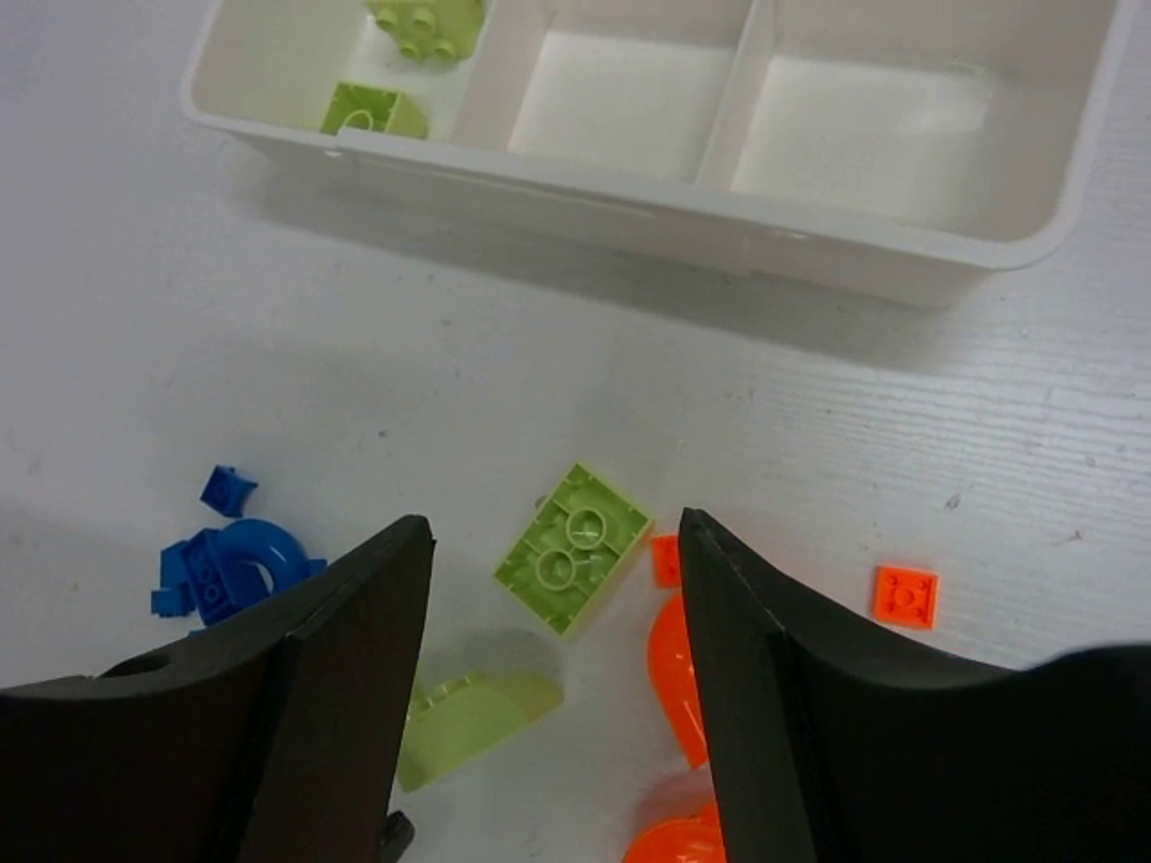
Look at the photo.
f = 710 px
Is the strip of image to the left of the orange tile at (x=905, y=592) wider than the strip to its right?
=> yes
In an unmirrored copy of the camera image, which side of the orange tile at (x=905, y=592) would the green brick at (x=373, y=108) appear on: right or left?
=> left
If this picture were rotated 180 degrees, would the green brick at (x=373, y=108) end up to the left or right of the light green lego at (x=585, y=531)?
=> right
